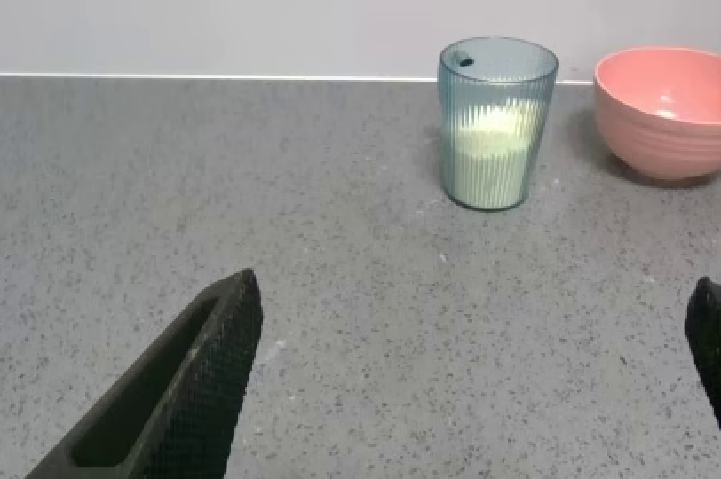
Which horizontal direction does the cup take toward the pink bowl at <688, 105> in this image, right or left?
Right.
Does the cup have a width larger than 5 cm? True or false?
True.
